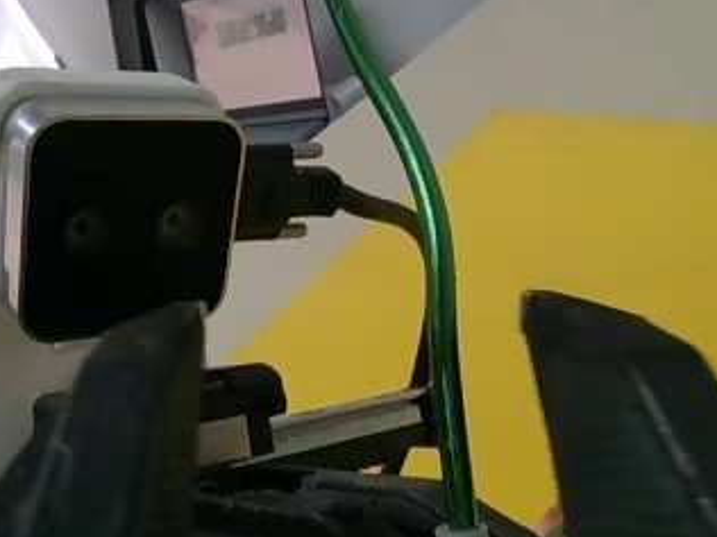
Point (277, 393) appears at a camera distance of fifteen centimetres.
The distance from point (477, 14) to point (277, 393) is seventy-seven centimetres.
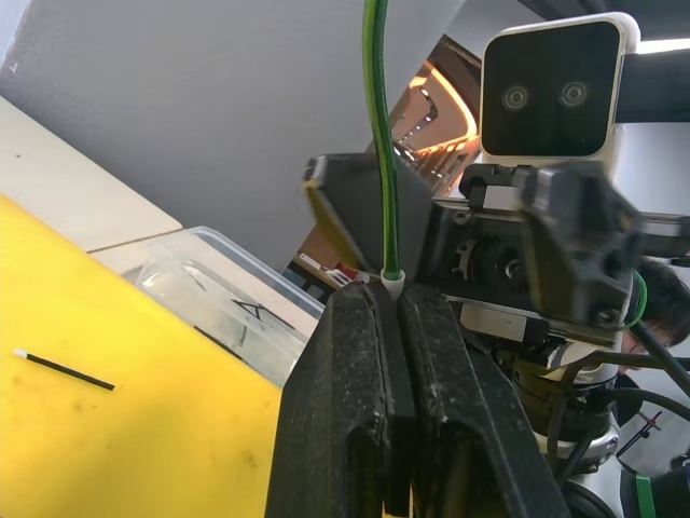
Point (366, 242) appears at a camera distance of ten centimetres.
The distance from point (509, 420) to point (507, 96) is twelve centimetres.
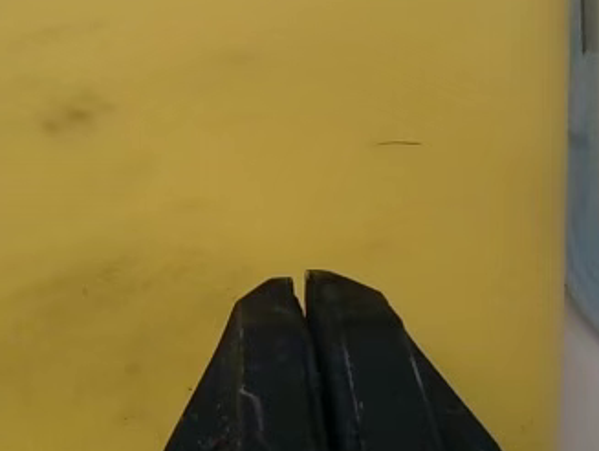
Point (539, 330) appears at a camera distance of eleven centimetres.
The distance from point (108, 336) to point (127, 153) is four centimetres.
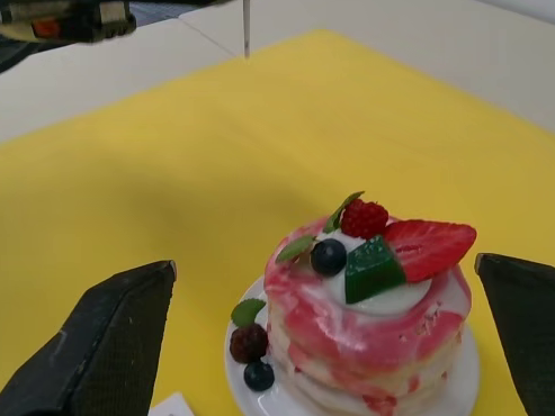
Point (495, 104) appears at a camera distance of forty-two centimetres.
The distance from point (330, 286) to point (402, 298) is three centimetres.
